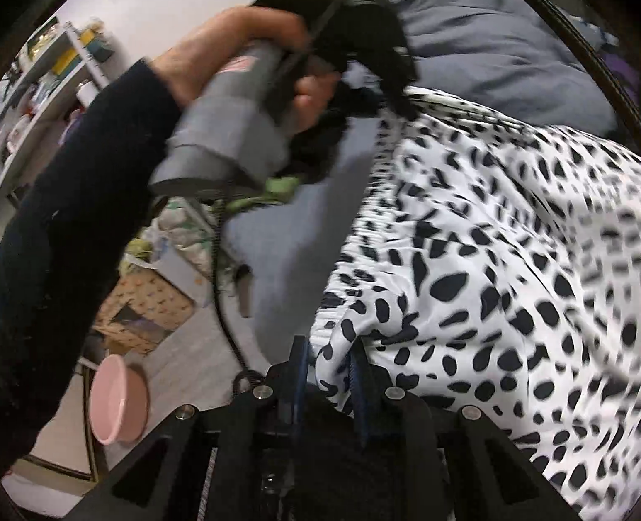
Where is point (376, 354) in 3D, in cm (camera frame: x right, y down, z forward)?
(2.5, 4.1, 10.6)

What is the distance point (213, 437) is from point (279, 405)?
24mm

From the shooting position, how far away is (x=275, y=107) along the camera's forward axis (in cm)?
8.1

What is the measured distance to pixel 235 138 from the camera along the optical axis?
7.5cm

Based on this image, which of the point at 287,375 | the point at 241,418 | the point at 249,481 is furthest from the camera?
the point at 287,375

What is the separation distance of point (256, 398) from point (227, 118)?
0.303 feet

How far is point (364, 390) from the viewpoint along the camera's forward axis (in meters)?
0.08

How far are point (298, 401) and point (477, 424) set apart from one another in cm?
5.8

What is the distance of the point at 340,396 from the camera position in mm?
105

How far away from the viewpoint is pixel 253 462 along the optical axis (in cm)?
4.7

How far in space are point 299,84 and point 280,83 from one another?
1.1 cm

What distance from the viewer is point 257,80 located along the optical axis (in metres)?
0.07

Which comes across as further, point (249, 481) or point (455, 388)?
point (455, 388)

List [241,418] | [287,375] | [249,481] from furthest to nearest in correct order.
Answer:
[287,375]
[241,418]
[249,481]

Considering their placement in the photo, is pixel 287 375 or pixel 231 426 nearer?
pixel 231 426

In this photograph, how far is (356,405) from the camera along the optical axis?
76 millimetres

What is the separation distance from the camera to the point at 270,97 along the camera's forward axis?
7.7cm

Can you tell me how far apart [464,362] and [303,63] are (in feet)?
0.47

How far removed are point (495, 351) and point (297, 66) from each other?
5.71 inches

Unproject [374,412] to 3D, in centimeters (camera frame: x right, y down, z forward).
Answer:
(1.7, 4.6, 6.7)

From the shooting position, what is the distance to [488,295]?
0.316 ft

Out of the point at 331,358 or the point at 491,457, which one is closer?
the point at 491,457

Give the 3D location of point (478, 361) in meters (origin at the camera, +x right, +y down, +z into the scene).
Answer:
(0.068, 0.042, 0.088)
